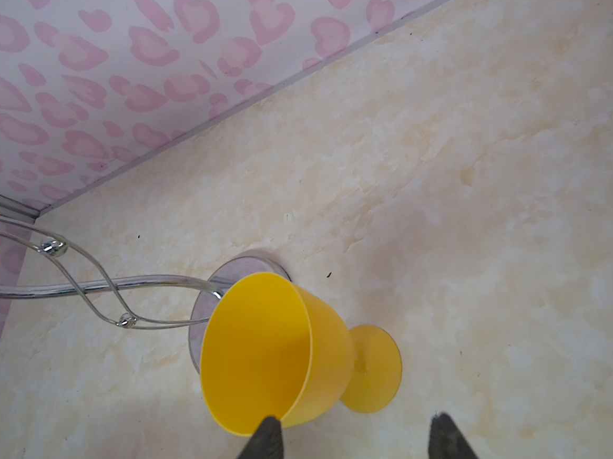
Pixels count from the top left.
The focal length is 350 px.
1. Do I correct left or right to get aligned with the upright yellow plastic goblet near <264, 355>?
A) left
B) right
A)
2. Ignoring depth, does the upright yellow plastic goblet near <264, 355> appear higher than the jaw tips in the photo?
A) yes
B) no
A)
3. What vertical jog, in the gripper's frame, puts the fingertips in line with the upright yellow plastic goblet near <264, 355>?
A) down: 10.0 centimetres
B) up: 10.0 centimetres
A)
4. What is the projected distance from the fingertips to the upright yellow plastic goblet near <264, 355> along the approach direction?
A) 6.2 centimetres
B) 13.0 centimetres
B)
